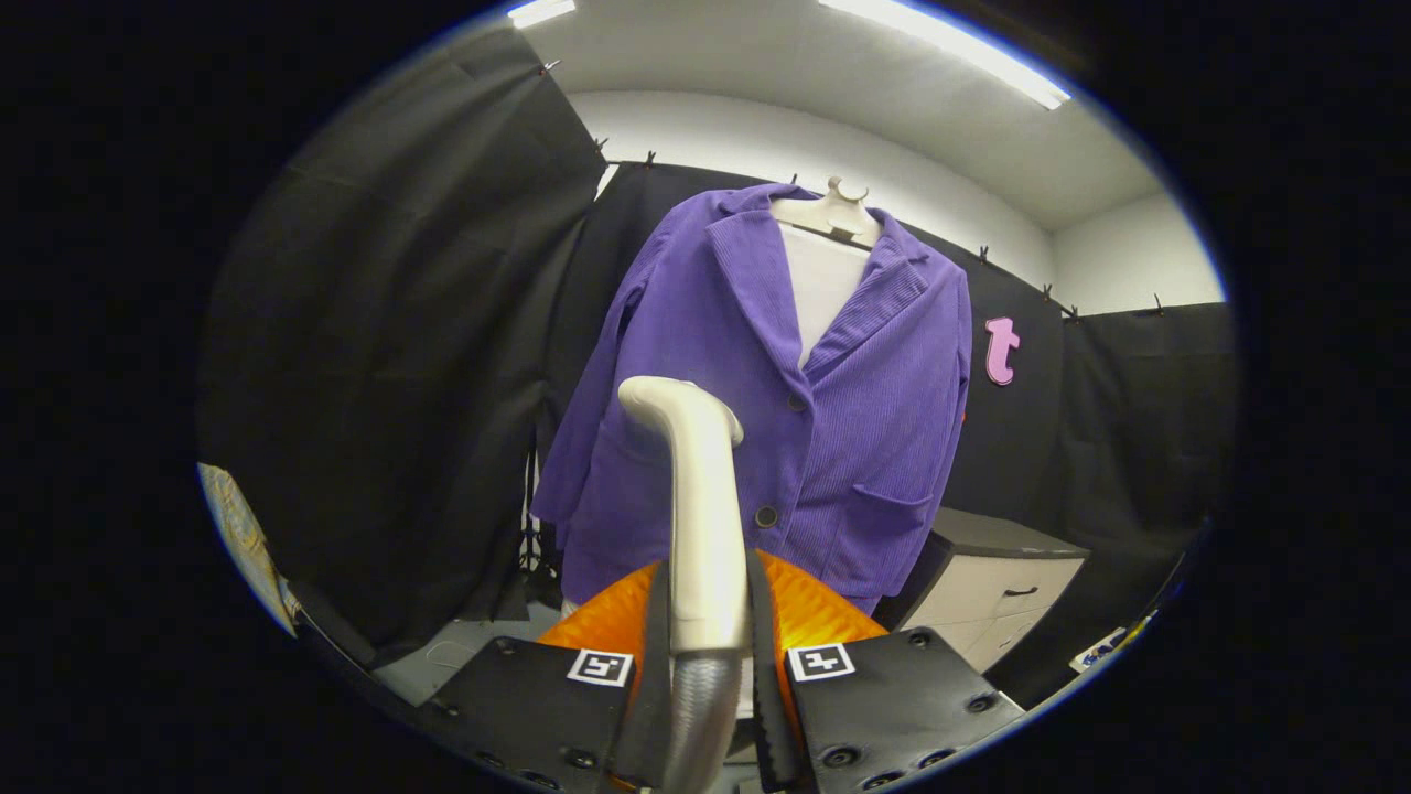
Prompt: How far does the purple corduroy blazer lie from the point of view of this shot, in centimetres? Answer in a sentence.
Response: It's roughly 34.0cm from the lens.

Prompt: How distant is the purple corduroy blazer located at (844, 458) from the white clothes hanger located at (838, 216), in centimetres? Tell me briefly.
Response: About 36.7cm apart.

